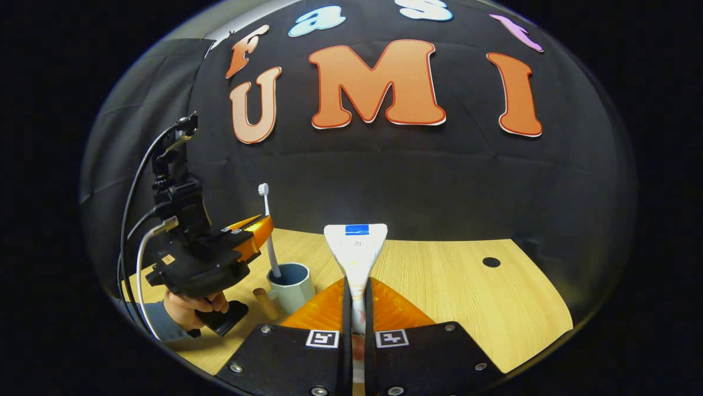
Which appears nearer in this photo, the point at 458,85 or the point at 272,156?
the point at 458,85

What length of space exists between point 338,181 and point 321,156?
96 millimetres

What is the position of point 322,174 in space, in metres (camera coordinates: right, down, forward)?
(-0.085, -0.078, 0.551)

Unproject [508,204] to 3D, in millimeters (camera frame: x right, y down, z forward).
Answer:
(451, 21, 400)

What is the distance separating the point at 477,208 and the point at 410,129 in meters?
0.309

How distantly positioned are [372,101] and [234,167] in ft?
2.037

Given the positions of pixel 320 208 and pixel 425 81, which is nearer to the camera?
pixel 425 81

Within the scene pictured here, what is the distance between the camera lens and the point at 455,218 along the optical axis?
1.570ft

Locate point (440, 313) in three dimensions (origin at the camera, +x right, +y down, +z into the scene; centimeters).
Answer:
(17.1, 25.3, 26.5)

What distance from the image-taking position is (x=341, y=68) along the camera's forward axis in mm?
398

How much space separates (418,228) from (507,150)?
37.0 centimetres

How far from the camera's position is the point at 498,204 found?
413 millimetres

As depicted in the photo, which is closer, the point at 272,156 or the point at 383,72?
the point at 383,72

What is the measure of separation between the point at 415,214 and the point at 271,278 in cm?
41.4

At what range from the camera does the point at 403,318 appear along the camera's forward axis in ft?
0.264

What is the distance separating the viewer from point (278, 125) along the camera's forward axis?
0.531 metres

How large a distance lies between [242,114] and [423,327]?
31.70 inches

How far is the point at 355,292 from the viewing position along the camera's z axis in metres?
0.115

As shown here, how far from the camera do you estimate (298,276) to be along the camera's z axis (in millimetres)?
333

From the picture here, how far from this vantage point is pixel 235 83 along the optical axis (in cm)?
53.0

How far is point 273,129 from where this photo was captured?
1.785 ft

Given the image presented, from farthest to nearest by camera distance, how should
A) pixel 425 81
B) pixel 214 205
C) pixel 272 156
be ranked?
pixel 214 205 > pixel 272 156 > pixel 425 81

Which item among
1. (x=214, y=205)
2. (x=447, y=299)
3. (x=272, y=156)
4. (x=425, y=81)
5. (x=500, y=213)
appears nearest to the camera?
(x=447, y=299)
